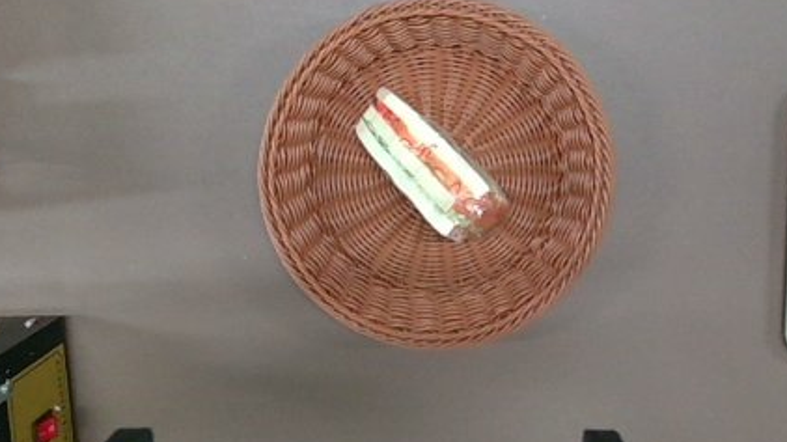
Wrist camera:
- object width the basket seen at x=467, y=60: 11 in
- the basket seen at x=467, y=60 depth value: 23 in
